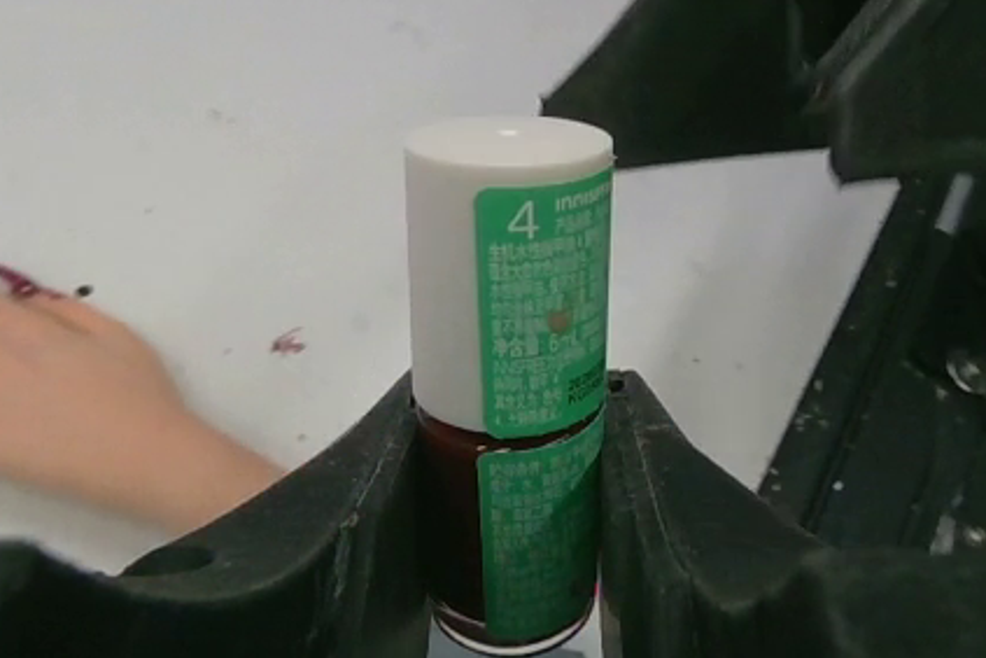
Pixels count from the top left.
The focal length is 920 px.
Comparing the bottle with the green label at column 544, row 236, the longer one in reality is the bottle.
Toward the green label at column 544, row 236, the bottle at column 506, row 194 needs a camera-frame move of 0.4 cm to the right, 0.4 cm down and 0.3 cm forward.
